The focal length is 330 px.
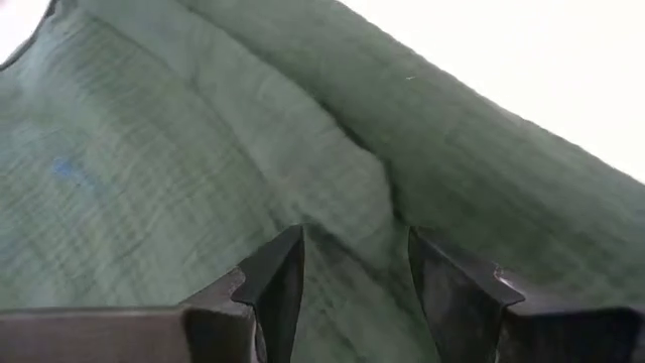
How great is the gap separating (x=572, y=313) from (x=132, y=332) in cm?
5.5

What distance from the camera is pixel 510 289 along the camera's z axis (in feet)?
0.207

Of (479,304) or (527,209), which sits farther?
(527,209)

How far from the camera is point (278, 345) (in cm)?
7.4

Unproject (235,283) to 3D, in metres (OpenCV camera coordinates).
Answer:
(-0.019, 0.020, 0.067)

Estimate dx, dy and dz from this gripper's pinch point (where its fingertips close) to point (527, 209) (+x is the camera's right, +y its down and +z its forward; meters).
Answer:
(0.060, -0.011, 0.003)

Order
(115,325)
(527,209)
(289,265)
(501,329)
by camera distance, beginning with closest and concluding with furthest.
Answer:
(115,325) < (501,329) < (289,265) < (527,209)

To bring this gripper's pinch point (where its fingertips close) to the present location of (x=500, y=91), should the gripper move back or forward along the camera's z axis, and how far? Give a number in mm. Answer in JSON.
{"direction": "forward", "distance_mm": 42}

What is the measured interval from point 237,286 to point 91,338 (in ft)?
0.101

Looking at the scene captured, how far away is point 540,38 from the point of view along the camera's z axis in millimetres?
154

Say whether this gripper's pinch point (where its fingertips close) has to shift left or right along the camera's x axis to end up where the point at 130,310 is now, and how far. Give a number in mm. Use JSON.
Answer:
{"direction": "left", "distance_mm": 32}

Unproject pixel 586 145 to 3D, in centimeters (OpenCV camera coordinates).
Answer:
(10.8, -1.6, 13.4)

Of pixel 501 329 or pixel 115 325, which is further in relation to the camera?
pixel 501 329

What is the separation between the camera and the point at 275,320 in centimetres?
7.1

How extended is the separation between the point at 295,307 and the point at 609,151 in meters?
0.138

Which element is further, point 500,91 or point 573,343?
point 500,91

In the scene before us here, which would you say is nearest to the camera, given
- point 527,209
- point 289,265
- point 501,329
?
point 501,329

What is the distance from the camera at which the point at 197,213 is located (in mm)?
135

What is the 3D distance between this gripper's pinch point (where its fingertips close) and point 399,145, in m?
0.042

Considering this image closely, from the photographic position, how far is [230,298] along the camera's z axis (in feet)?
0.200

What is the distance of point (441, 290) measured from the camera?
0.081 m

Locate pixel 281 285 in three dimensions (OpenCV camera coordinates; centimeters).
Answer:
(-1.0, 2.3, 7.5)

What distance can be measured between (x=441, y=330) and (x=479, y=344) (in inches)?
0.67

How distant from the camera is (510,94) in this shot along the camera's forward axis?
0.492 feet

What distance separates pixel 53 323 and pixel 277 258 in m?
0.047

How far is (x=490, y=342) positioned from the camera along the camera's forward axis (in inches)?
2.42

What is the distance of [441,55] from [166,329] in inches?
6.80
